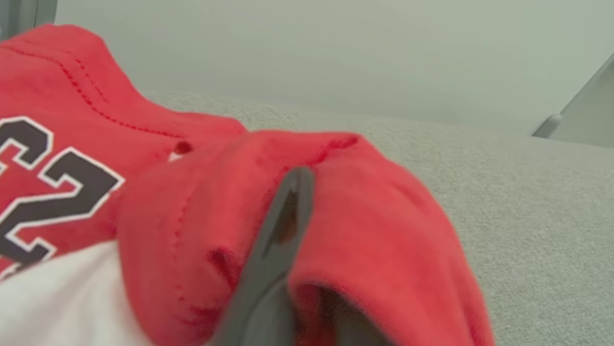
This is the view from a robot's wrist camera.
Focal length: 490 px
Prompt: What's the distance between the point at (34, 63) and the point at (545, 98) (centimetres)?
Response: 99.1 cm

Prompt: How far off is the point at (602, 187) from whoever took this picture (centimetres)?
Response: 48.0 cm

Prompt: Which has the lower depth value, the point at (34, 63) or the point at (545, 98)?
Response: the point at (34, 63)

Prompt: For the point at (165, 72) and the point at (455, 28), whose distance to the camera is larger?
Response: the point at (455, 28)

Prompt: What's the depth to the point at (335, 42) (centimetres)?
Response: 67.0 cm

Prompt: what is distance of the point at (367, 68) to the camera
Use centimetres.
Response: 73.0 cm

